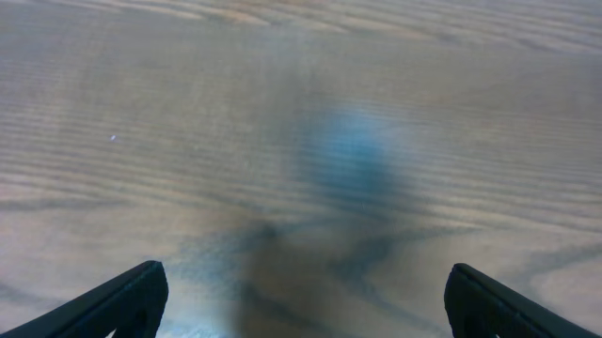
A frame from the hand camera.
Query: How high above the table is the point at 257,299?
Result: 0.0 centimetres.
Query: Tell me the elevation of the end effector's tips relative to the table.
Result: 10.8 centimetres.
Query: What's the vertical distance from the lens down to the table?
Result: 20.8 centimetres.
